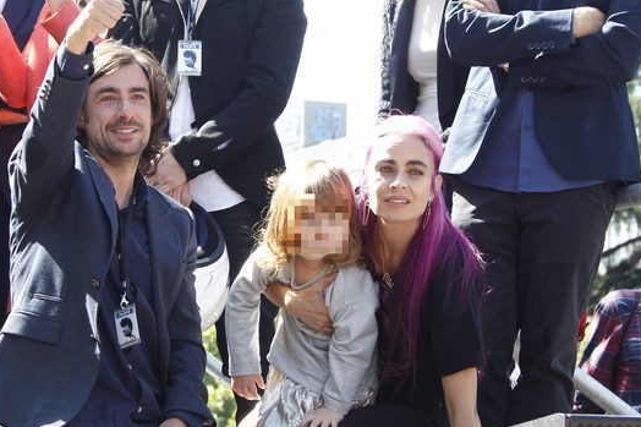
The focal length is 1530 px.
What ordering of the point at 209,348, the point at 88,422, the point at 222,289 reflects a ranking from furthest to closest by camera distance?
the point at 209,348 > the point at 222,289 > the point at 88,422

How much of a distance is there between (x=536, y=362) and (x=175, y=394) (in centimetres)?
97

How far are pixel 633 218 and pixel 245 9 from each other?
15.9 metres

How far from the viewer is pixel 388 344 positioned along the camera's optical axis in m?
4.08

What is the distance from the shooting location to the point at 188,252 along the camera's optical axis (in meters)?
4.20

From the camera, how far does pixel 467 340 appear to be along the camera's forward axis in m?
3.97

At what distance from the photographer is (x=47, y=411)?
12.2 ft

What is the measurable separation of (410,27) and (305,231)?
0.94 metres

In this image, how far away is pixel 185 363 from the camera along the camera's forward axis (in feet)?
13.4

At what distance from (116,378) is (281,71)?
1.41 m

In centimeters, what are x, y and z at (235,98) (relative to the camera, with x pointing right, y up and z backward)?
(-27, 36, -480)

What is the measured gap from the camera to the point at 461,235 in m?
4.15

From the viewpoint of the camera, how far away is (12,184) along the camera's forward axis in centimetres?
403

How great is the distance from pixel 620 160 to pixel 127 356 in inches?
56.9

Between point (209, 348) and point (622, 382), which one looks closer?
point (622, 382)

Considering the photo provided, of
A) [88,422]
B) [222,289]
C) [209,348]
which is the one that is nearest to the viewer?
[88,422]

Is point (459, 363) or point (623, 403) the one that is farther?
point (623, 403)

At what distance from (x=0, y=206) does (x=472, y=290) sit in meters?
1.51

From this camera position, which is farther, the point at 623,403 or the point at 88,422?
the point at 623,403

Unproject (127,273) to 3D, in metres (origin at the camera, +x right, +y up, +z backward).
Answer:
(-0.51, -0.16, -4.01)

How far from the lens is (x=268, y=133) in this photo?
490 centimetres

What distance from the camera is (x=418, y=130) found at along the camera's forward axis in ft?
13.8

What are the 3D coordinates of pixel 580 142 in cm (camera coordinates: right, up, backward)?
(71, 20, -419)
